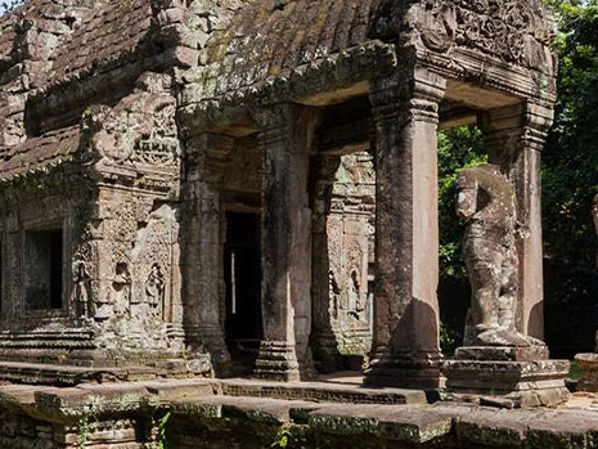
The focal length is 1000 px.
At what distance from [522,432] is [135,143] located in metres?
6.34

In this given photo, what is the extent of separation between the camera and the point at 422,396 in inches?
376

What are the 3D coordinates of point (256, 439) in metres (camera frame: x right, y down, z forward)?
(-0.44, 2.22, 10.41)

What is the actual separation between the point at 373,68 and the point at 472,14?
50.2 inches

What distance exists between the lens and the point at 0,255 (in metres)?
15.8

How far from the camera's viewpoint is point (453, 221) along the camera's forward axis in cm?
2226

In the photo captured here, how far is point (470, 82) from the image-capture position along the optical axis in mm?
10814

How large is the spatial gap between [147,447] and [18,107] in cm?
679

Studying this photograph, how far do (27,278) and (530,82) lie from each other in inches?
285

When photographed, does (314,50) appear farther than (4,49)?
No

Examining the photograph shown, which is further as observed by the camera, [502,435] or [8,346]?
[8,346]

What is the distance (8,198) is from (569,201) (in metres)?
10.8

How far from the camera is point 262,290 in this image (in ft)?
38.8

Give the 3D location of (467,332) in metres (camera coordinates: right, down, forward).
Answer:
(1.56, 1.00, 9.42)

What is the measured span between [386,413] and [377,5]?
4.39 m

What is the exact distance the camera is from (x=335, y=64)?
10.7 meters

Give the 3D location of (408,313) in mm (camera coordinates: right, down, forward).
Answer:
(1085, 881, 10051)

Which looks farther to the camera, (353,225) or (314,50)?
(353,225)

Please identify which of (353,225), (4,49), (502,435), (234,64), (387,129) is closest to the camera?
(502,435)

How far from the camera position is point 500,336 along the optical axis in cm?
917

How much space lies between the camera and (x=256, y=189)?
45.7 feet

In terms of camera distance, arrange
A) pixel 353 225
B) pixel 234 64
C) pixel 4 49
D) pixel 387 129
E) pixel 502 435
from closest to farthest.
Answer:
1. pixel 502 435
2. pixel 387 129
3. pixel 234 64
4. pixel 353 225
5. pixel 4 49

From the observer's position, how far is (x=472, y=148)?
23075 millimetres
